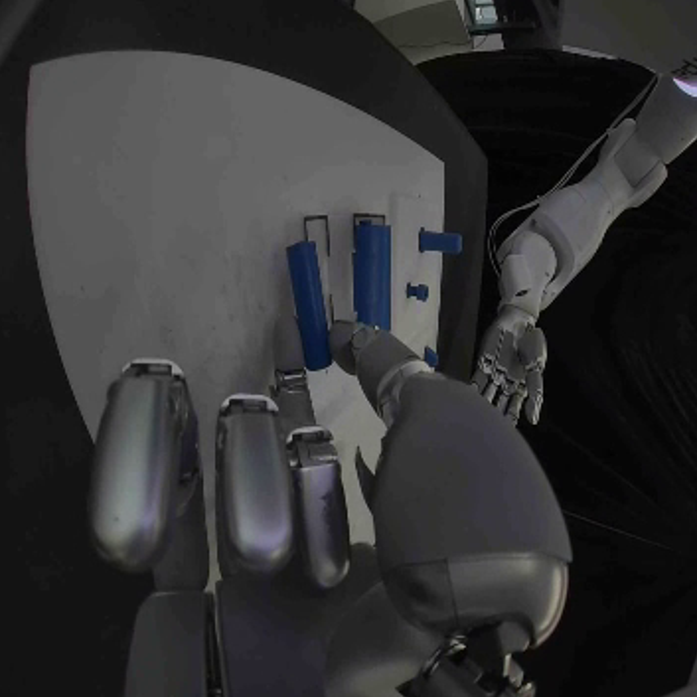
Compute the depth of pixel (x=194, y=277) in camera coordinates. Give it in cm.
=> Approx. 10 cm
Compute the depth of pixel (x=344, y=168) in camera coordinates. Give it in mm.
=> Approx. 165 mm
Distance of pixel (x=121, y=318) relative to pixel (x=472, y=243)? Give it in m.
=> Approx. 0.58 m
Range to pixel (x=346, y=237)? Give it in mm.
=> Approx. 158 mm
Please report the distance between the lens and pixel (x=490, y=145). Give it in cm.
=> Approx. 103 cm
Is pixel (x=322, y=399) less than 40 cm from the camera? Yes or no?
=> Yes
